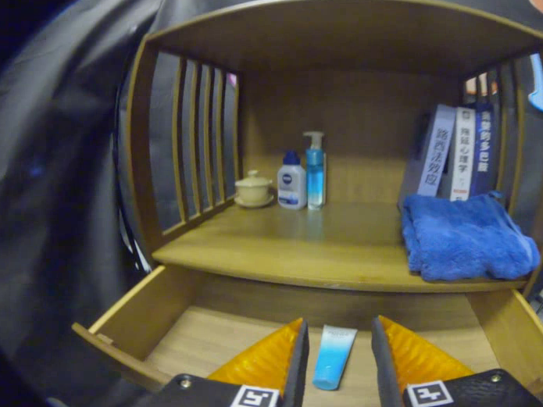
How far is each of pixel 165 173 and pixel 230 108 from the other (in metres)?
0.282

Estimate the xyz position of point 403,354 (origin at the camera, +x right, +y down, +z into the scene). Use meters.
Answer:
(0.053, 0.076, 0.081)

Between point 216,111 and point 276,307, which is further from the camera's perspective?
point 216,111

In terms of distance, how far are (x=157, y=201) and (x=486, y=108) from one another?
2.821 feet

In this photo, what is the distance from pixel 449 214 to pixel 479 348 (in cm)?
23.9

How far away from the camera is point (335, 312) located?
1.156ft

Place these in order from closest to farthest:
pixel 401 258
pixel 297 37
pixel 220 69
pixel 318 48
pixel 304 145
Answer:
pixel 401 258 → pixel 297 37 → pixel 318 48 → pixel 220 69 → pixel 304 145

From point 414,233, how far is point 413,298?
0.158 m

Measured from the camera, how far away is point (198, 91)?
452 mm

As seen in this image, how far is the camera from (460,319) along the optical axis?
10.81 inches

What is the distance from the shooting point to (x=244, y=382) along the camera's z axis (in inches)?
2.92

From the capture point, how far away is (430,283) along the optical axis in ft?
0.795

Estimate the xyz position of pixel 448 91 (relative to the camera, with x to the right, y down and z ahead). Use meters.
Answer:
(0.397, -0.332, 0.453)

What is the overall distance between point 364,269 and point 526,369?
0.900 ft

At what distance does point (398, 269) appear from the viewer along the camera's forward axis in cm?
28.5

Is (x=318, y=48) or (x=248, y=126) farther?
(x=248, y=126)

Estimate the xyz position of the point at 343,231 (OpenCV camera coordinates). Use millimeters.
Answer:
(125, 56, 433)

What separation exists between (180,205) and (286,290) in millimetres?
265

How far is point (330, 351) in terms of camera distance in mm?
247

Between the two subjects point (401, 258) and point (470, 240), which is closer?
point (470, 240)

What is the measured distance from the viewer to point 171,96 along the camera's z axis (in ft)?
2.141

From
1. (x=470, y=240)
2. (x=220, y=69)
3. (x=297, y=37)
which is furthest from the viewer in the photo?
(x=220, y=69)

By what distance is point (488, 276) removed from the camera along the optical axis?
21.7 centimetres
